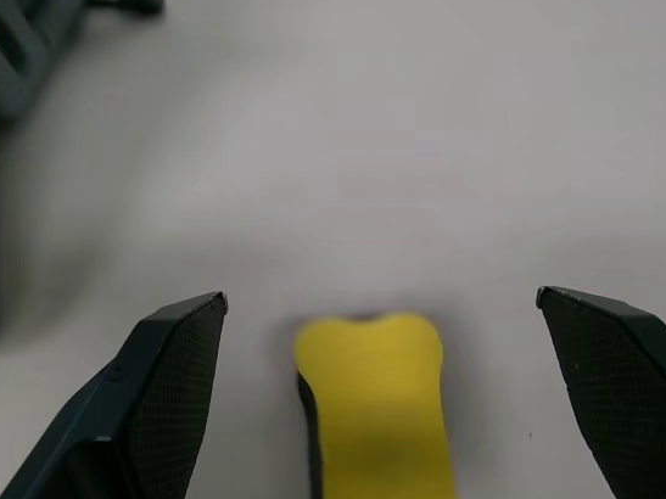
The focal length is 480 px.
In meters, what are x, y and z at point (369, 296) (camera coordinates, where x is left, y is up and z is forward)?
(-0.011, -0.015, 0.151)

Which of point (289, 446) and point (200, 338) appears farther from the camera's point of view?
point (289, 446)

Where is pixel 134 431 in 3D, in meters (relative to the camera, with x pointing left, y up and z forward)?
(0.025, -0.023, 0.060)

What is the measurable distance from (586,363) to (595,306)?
0.036 feet

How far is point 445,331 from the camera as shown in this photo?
143 millimetres

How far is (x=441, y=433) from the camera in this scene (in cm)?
12.1

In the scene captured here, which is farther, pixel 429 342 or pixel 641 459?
pixel 429 342

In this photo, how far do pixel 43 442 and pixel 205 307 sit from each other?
3.7cm

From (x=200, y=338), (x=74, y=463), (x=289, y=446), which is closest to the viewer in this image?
(x=74, y=463)

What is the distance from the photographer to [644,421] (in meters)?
0.069

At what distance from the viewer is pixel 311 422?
0.127 meters

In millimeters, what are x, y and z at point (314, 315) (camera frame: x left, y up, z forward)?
(6, -20, 146)

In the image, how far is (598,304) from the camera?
3.29 inches

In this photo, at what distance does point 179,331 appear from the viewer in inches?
2.99

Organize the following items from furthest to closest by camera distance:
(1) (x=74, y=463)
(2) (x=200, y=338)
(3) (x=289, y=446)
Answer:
(3) (x=289, y=446), (2) (x=200, y=338), (1) (x=74, y=463)

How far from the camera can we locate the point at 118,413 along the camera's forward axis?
0.060 metres

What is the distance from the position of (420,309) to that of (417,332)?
0.012 meters

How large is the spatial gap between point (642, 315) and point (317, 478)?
0.084 m

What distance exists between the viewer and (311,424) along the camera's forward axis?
0.417 feet

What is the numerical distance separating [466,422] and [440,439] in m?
0.010

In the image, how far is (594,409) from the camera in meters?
0.081
